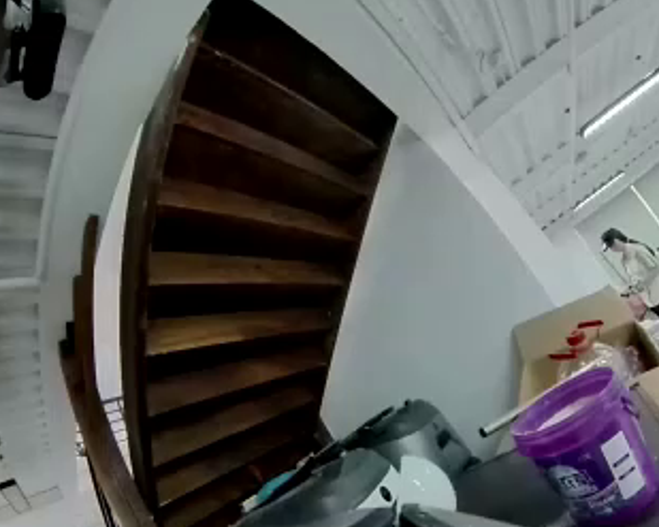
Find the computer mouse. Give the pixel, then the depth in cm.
not visible
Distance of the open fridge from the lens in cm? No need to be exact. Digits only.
not in view
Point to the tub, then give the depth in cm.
(602, 444), 23 cm
